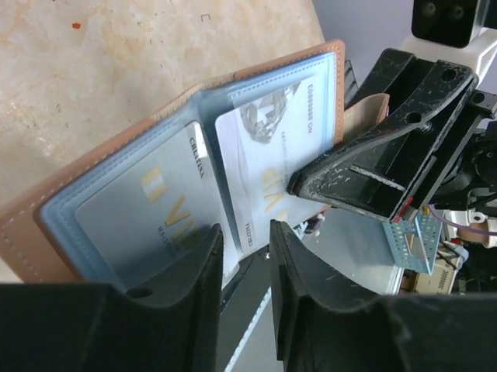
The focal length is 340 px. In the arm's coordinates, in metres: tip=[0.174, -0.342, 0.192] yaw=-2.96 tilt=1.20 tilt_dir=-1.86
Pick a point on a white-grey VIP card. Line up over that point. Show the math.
White-grey VIP card: pixel (157, 204)
Where the gripper would land: (78, 225)
Offset right in the image ≈ -0.043 m (as if seen from straight overhead; perspective puts the point's pixel right of the landing spot)
Offset up in the image ≈ 0.009 m
Image right, in the arm's axes = (cos(yaw), sin(yaw)) = (cos(-2.96), sin(-2.96)) = (-0.984, -0.181)
Image up, in the arm's axes = (-sin(yaw), cos(yaw)) = (0.181, -0.984)
Move = offset right * image right + offset up * image up = -0.043 * (-0.984, -0.181) + 0.009 * (0.181, -0.984) = (0.044, -0.001) m
New position = tip + move = (0.174, -0.342) + (0.044, -0.001) = (0.218, -0.343) m
Length of the move = sqrt(0.044^2 + (-0.001)^2) = 0.044 m
Already lined up (within 0.02 m)? 0.044 >= 0.02, so no
